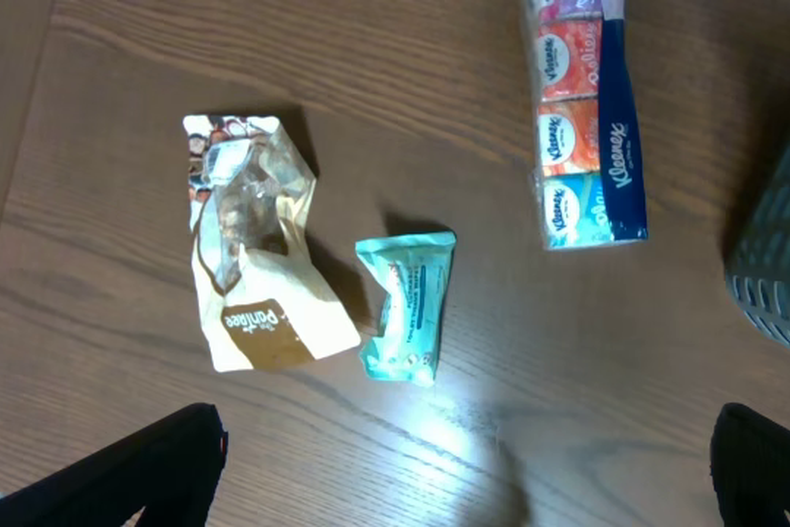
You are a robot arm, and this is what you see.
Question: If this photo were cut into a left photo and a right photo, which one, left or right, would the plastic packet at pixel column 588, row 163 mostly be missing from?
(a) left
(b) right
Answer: a

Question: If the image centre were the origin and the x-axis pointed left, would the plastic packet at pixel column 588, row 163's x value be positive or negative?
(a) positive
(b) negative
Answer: b

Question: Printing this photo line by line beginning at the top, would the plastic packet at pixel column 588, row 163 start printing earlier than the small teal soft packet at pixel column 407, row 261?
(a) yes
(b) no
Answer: a

